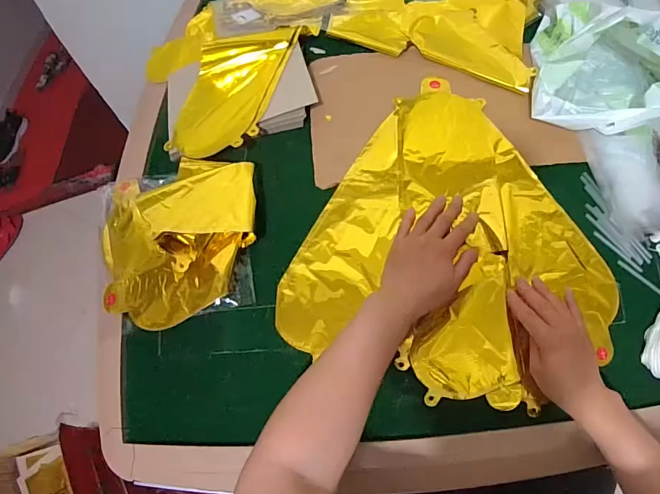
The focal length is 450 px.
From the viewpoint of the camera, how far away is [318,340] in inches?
19.13

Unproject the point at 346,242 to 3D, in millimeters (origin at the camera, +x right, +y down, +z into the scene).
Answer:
(19, -5, 524)

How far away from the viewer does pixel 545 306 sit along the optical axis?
0.423 m

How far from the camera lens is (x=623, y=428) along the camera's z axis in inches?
12.84

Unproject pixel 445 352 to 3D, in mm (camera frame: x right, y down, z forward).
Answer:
(122, 112, 452)

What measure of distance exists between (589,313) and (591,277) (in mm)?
46

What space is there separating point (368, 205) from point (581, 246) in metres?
0.266

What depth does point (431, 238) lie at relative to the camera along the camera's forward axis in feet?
1.526

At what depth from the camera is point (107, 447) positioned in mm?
477

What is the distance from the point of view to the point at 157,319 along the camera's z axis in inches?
19.85

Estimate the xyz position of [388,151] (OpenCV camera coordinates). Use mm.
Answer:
(70, -121, 552)

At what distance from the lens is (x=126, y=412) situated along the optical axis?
0.492 metres

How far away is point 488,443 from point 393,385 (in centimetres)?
11.8

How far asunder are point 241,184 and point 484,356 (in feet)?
1.135

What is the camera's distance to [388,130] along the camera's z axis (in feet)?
1.840

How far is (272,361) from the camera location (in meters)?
0.490
